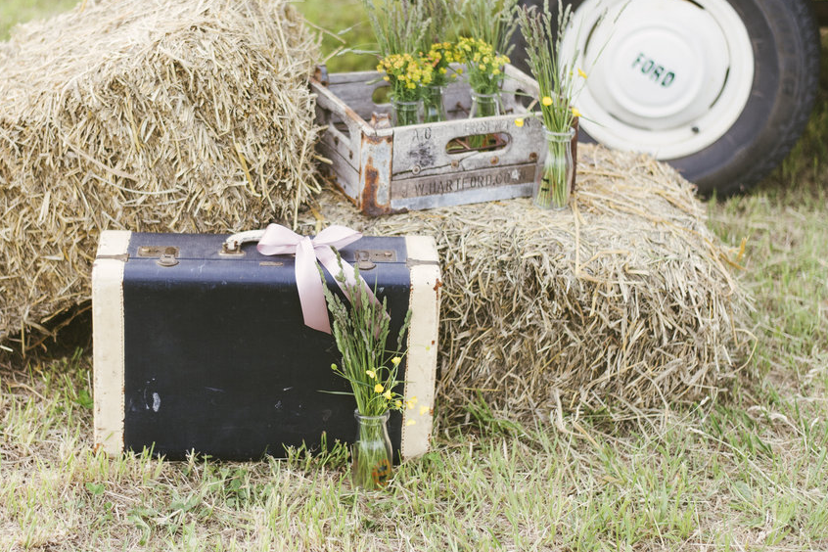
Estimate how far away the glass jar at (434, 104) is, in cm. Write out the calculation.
Edge pixels: (432, 85), (435, 122)
Actual span ≈ 10.7 cm
Span in the image = √((435 − 432)² + (122 − 85)²) = 37 px
Focal length ≈ 1040 px
Distance = focal length × actual span ÷ span in the image = 1040 × 10.7 ÷ 37 = 300.8 cm
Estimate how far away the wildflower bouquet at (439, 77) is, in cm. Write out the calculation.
Edge pixels: (439, 42), (440, 121)
Actual span ≈ 23.2 cm
Span in the image = √((440 − 439)² + (121 − 42)²) = 79 px
Distance = focal length × actual span ÷ span in the image = 1040 × 23.2 ÷ 79 = 305.4 cm
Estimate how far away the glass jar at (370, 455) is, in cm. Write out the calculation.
Edge pixels: (372, 415), (372, 489)
Actual span ≈ 17.7 cm
Span in the image = 489 − 415 = 74 px
Distance = focal length × actual span ÷ span in the image = 1040 × 17.7 ÷ 74 = 248.8 cm
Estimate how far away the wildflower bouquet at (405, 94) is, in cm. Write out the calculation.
Edge pixels: (405, 53), (405, 125)
Actual span ≈ 20.7 cm
Span in the image = 125 − 53 = 72 px
Distance = focal length × actual span ÷ span in the image = 1040 × 20.7 ÷ 72 = 299.0 cm
